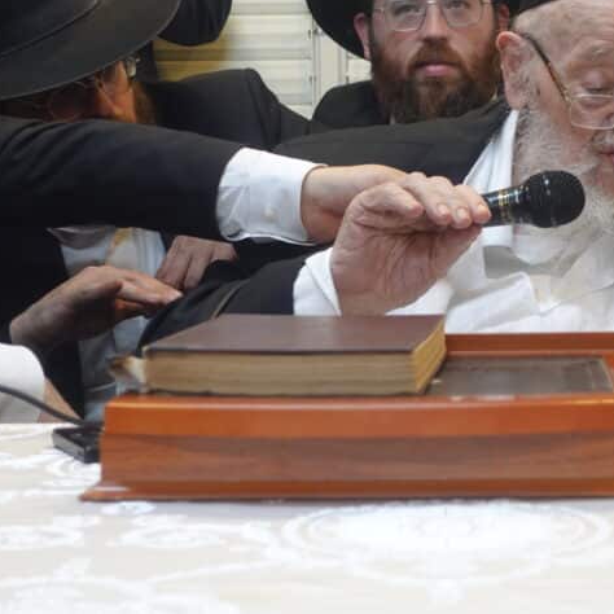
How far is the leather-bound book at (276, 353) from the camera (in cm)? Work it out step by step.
Opposite edges: (142, 353), (445, 353)
Actual span ≈ 24.3 cm
Apparent span = 445 - 142 = 303 px
Focal length ≈ 1800 px
Depth = focal length * actual span / apparent span = 1800 * 24.3 / 303 = 144.4 cm
